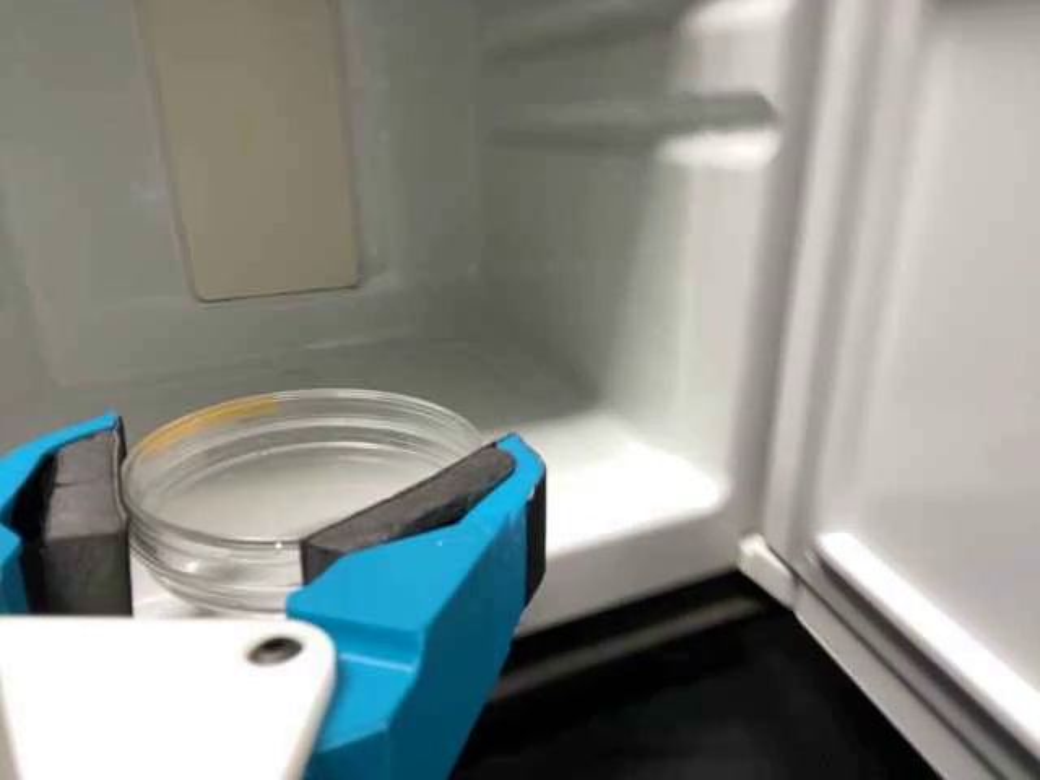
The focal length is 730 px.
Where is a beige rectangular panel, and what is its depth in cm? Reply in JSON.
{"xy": [262, 147], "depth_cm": 45.6}
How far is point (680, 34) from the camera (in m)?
0.299
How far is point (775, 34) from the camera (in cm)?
24.9
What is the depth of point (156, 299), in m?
0.462
